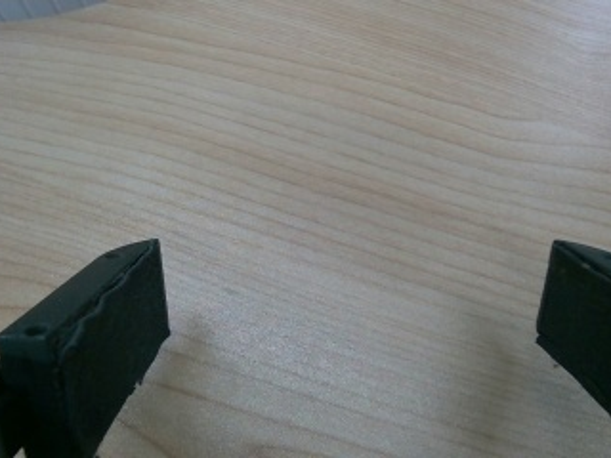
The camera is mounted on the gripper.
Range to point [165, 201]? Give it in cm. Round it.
Estimated at 13 cm.
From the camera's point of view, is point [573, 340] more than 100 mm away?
no
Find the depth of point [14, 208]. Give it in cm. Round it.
Maybe 12 cm.
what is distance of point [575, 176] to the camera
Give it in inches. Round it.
Close to 5 in.
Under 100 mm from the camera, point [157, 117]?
no
